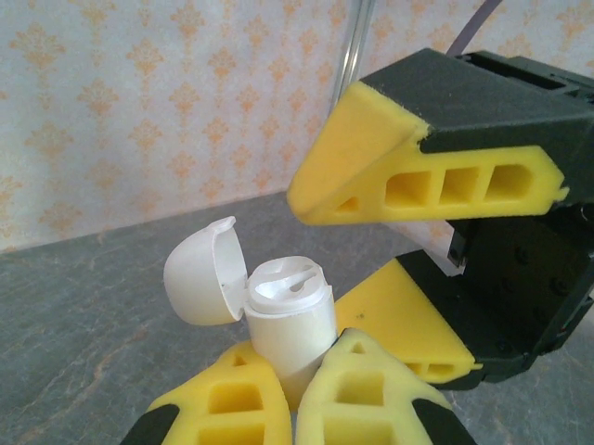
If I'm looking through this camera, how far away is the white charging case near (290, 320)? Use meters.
0.075 m
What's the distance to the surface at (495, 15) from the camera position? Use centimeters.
66.0 cm
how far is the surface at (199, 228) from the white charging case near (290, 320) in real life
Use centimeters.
64.4 cm
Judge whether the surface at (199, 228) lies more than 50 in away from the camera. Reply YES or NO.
NO
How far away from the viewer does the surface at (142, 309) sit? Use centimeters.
49.0 cm
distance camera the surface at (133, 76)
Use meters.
0.568 m
